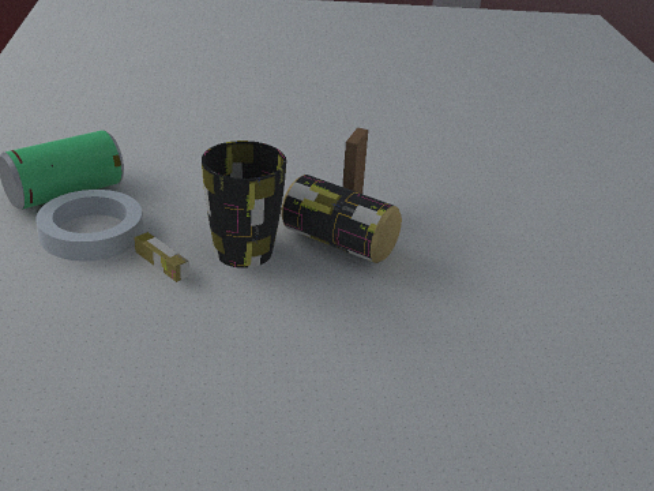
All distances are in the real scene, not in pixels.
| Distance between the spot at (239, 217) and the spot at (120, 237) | 14cm |
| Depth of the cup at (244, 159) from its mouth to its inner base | 11cm |
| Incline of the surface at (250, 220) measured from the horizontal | 84° |
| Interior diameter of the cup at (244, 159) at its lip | 8cm |
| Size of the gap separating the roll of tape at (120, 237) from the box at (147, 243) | 1cm |
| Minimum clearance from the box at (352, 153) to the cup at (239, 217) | 9cm |
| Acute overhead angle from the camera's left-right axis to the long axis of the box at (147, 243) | 45° |
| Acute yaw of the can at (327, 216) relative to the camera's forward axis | 60° |
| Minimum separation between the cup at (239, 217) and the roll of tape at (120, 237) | 8cm |
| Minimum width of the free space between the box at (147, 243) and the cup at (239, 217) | 4cm |
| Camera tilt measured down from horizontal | 34° |
